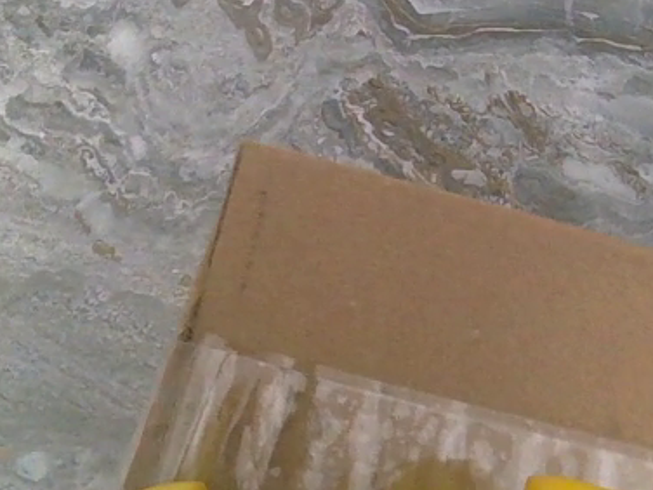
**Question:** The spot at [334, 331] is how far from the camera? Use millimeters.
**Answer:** 103

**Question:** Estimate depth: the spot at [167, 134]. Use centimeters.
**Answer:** 28.6

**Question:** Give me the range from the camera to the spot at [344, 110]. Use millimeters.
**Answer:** 302

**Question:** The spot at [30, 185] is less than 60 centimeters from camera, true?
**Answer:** Yes

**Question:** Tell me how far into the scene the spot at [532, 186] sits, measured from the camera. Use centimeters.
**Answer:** 30.6

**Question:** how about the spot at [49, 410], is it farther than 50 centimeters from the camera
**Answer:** No

